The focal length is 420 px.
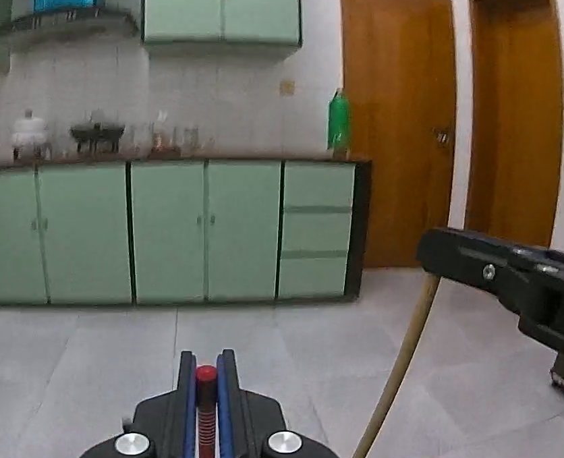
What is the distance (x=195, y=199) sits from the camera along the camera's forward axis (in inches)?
75.55

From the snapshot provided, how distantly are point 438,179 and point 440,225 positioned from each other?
0.340 m

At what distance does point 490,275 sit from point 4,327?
6.935 ft

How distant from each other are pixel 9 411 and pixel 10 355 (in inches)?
15.71

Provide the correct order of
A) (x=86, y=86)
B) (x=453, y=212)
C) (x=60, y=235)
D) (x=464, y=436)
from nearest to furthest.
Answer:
(x=464, y=436) → (x=60, y=235) → (x=86, y=86) → (x=453, y=212)

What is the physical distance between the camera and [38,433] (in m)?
1.028

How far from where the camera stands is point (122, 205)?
185.4 cm

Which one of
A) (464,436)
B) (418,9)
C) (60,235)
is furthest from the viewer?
(418,9)

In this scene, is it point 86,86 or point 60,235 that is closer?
point 60,235

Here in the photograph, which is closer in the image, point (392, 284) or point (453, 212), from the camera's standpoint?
point (392, 284)

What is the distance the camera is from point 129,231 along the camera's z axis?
74.42 inches

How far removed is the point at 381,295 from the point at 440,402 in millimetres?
1048

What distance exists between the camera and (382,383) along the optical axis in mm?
1505

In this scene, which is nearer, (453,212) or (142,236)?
(142,236)

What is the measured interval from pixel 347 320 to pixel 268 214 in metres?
0.665

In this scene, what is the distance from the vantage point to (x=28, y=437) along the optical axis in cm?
99.9

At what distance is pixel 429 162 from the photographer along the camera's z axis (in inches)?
108.31

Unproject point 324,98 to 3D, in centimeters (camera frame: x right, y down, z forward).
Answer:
(28.5, -80.4, 248.5)

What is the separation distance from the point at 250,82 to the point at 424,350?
174.4 centimetres

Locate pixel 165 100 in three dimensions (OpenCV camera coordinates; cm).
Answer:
(-65.8, -76.1, 227.9)

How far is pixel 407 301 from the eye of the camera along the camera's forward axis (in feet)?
7.600

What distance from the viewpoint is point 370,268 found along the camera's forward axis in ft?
9.284

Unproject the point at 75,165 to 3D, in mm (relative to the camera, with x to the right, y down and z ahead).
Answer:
(-957, -313, 1756)
